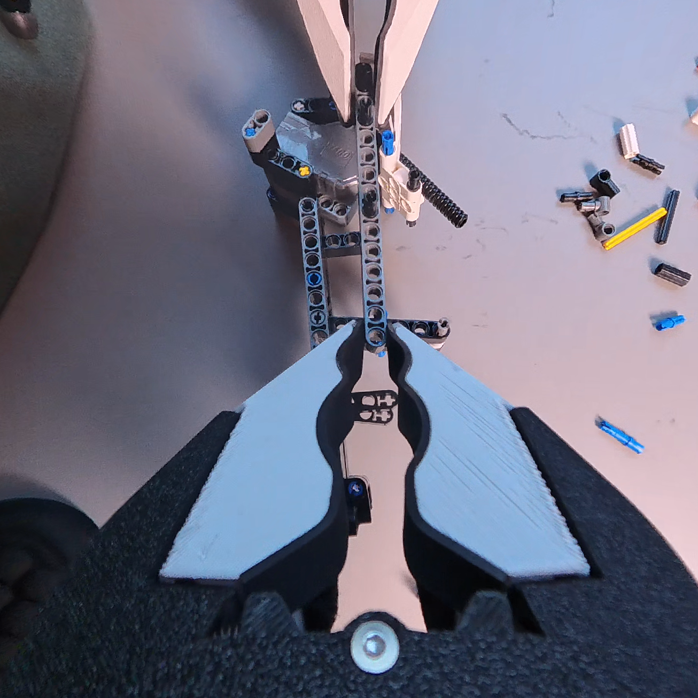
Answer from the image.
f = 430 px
Q1. Estimate the camera's range to point (x=455, y=469). Answer in cm. Roughly is fine.
A1. 8

Q2. Find the distance between point (x=511, y=631) and the camera. Answer in cm. Roughly is fine.
A2. 5

Q3. Next, the distance between point (x=647, y=612) and point (x=39, y=69). Answer in cm. Roughly is fine.
A3. 30

Q4. Out of point (x=647, y=612) and point (x=551, y=126), which is closer in?
A4. point (x=647, y=612)

Q5. point (x=39, y=69) vs point (x=602, y=518), which is further away
A5. point (x=39, y=69)

Q6. i need the depth for point (x=559, y=234)
Answer in cm. Roughly is fine.
A6. 23

